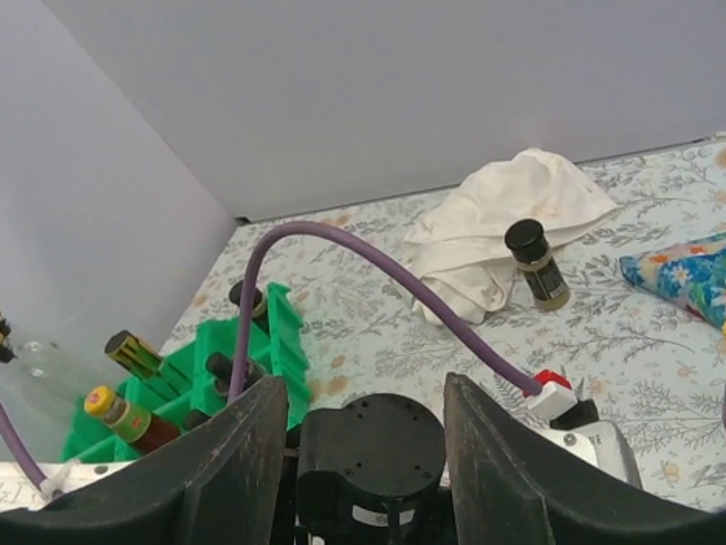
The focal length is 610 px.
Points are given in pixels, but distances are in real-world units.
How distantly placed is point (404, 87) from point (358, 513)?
0.699m

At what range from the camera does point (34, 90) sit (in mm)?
954

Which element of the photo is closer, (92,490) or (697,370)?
(92,490)

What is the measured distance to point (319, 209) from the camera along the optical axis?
1116mm

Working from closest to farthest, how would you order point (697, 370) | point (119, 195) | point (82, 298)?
point (697, 370)
point (82, 298)
point (119, 195)

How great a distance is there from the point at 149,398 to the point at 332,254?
1.137 feet

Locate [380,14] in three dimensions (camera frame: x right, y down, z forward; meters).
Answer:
(0.022, -0.329, 0.799)

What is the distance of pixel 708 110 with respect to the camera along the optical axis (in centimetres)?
73.6

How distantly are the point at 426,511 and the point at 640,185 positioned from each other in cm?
58.7

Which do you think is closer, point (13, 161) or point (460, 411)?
point (460, 411)

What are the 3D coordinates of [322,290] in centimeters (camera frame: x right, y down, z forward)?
(-6.1, 2.8, 91.7)

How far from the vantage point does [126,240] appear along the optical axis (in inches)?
41.46

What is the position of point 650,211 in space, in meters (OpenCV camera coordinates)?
(0.331, -0.070, 0.698)

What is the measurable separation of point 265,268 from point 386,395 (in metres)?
0.775

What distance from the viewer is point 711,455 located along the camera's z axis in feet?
1.583

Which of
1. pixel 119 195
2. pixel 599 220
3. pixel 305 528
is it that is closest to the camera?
pixel 305 528

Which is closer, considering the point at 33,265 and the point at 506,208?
the point at 506,208

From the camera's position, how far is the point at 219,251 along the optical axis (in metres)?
1.216

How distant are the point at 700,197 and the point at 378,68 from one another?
0.445m

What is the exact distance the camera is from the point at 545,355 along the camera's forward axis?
24.95 inches

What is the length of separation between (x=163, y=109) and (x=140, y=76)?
0.065m

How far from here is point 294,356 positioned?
30.50 inches

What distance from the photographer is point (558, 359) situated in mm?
623
